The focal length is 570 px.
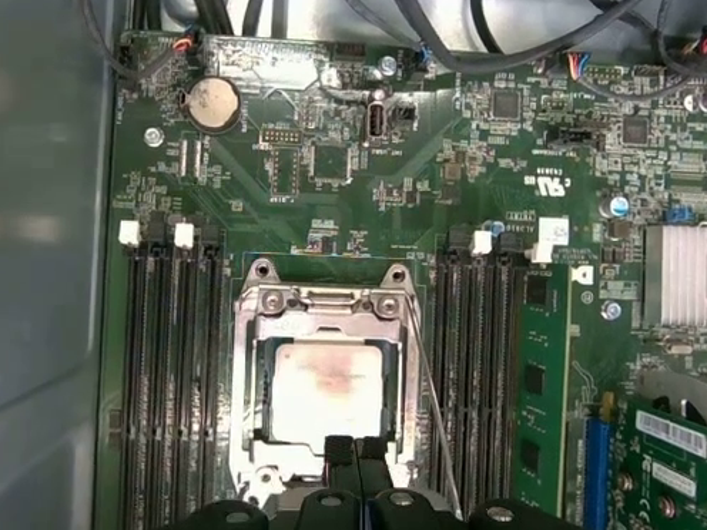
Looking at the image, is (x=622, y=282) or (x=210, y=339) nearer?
(x=210, y=339)

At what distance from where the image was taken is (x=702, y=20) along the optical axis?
0.262 metres

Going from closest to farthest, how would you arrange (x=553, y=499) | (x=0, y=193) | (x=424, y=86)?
(x=0, y=193)
(x=553, y=499)
(x=424, y=86)

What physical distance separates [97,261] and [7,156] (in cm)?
7.7

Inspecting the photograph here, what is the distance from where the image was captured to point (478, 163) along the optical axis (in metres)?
0.240

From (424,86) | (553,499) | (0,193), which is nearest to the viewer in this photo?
(0,193)

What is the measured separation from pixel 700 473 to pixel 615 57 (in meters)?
0.177

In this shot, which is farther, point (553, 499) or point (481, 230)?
point (481, 230)

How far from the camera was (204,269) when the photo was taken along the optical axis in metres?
0.225

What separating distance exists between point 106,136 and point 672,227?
23.4cm

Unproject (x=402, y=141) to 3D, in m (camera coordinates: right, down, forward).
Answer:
(0.020, -0.052, 0.236)

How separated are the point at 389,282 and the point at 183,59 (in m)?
0.125

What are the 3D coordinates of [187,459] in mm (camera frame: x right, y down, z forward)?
(-66, 78, 225)

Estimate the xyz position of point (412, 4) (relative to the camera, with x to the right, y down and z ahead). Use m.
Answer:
(0.020, -0.089, 0.190)

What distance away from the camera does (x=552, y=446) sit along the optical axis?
0.214 metres

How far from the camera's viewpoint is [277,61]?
230 millimetres

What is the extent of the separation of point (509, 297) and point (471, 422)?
5.4 centimetres

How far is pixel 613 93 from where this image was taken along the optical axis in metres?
0.238

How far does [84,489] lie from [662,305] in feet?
0.800

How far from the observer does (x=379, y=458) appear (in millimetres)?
145

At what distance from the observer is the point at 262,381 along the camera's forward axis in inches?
8.94

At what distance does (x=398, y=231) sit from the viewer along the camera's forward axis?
236mm

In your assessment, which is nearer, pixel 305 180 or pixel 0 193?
pixel 0 193
